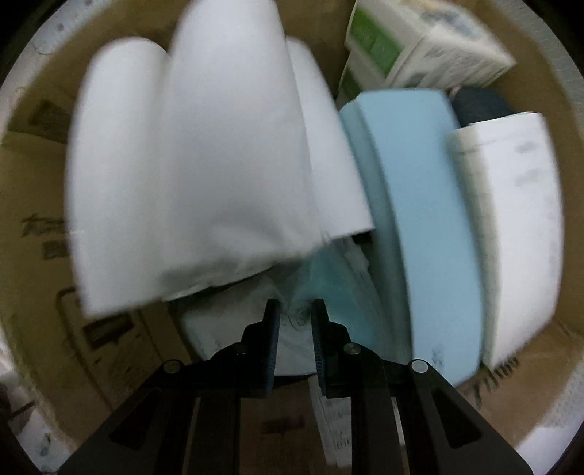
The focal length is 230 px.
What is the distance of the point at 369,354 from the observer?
71mm

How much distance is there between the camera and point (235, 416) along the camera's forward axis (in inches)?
1.84

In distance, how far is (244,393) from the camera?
0.201ft

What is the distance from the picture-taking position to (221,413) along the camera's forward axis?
4.6 centimetres

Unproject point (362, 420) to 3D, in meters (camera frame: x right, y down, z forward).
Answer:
(0.018, 0.046, 0.043)

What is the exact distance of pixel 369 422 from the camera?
4.2 centimetres

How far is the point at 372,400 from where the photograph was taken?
0.050 meters

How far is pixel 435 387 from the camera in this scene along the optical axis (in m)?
0.050

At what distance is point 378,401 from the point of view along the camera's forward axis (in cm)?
4.9

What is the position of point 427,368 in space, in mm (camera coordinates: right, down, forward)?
(47, 43, 60)

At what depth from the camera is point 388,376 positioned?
0.062m
